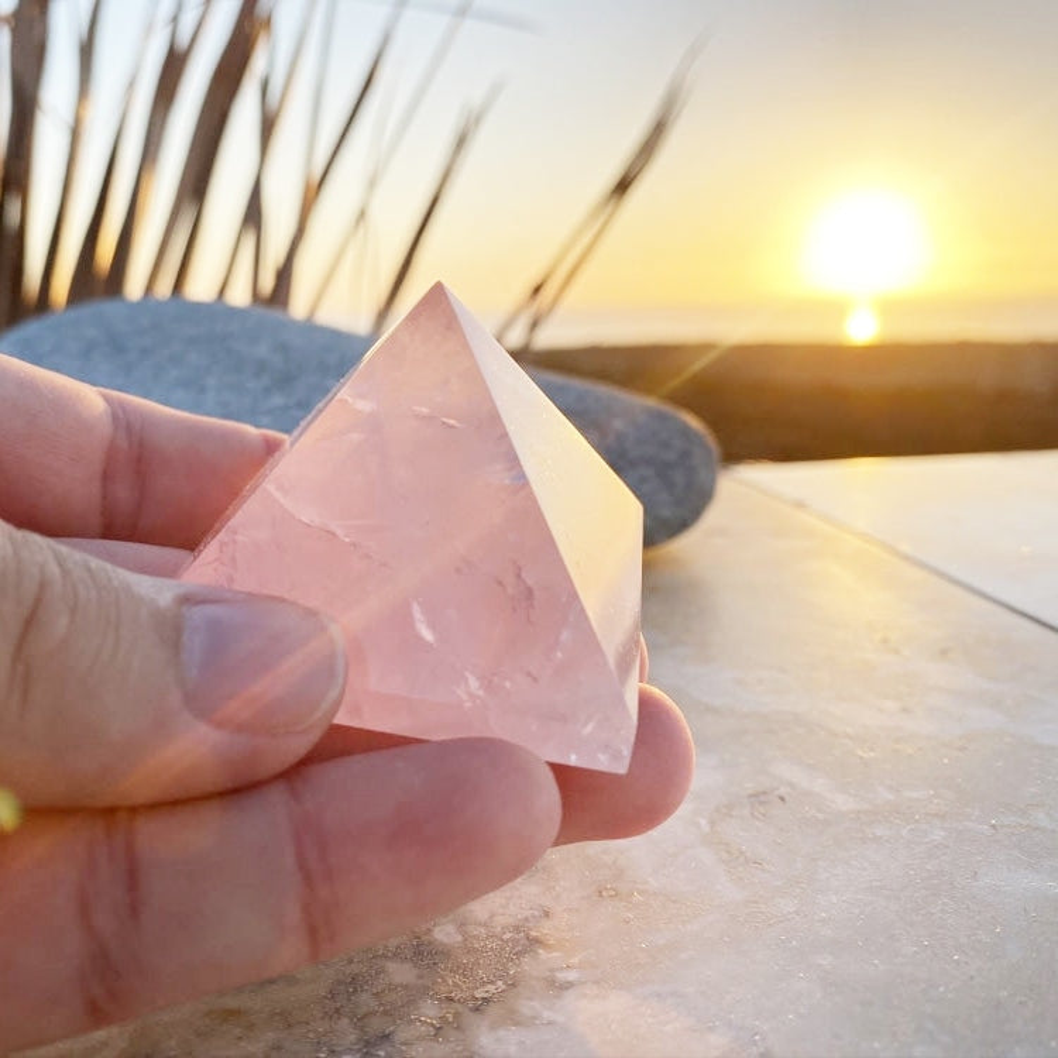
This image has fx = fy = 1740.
| camera depth of point (93, 787) | 5.2 inches |
| extra camera distance point (806, 811) compared to point (123, 643) | 1.4 inches |
| d(point (179, 794), the translucent pink crystal seen at (454, 546)) | 1.2 inches |
| the translucent pink crystal seen at (454, 546) distance from viewpoint | 5.7 inches |
| lens-to-point (179, 794) distance | 5.4 inches |
| distance from point (93, 787) to point (123, 643) | 0.5 inches |
